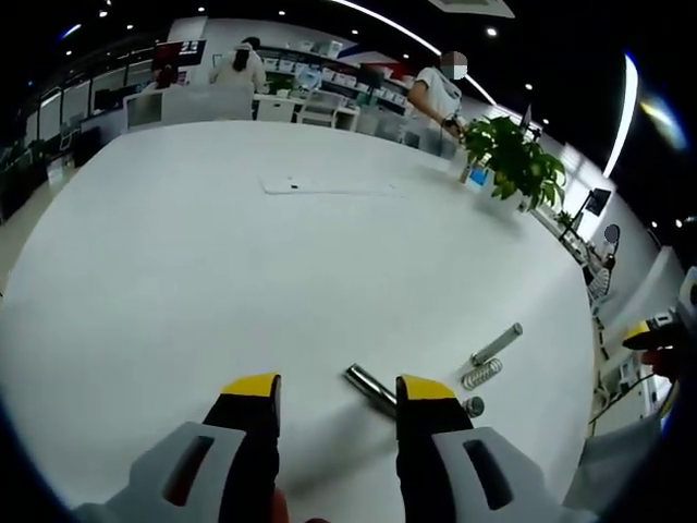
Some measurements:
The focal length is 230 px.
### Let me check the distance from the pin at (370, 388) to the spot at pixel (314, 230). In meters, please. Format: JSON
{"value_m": 0.179}

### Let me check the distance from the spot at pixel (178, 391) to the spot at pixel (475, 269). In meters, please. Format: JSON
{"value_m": 0.374}

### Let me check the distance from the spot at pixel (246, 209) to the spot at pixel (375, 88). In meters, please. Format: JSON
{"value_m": 4.312}

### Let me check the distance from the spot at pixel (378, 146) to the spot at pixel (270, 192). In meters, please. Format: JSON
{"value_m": 0.662}

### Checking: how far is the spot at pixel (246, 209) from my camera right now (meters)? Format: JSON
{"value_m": 0.250}

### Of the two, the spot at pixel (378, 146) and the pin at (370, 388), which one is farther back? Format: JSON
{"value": "spot at pixel (378, 146)"}

